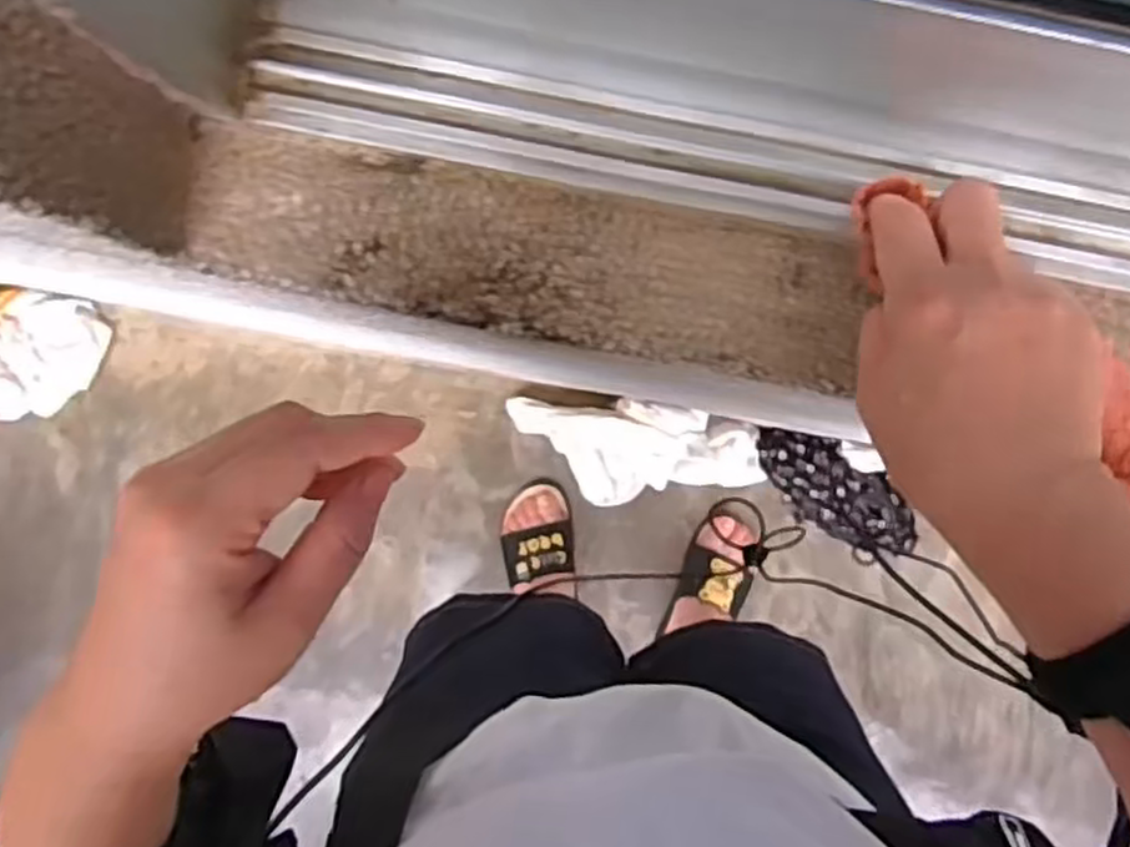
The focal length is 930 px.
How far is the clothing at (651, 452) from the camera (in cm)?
126.3
